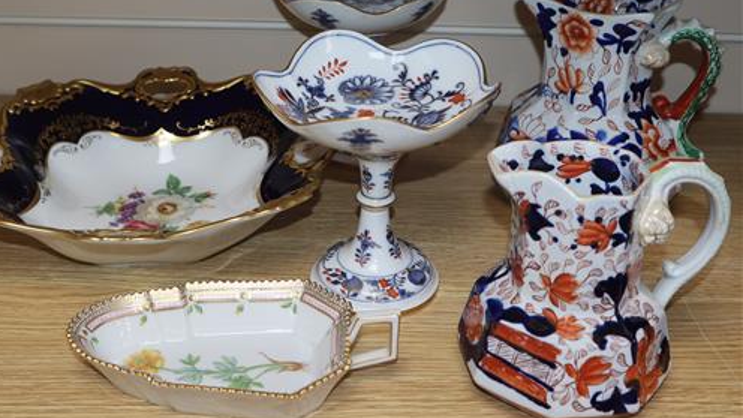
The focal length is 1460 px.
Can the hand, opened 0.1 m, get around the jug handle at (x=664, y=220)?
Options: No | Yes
Yes
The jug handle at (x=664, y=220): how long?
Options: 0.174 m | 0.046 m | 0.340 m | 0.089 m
0.089 m
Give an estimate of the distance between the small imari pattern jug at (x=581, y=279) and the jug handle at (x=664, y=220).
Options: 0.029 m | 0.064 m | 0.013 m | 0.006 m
0.064 m
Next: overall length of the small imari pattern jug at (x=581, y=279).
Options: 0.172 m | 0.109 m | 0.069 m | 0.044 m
0.172 m
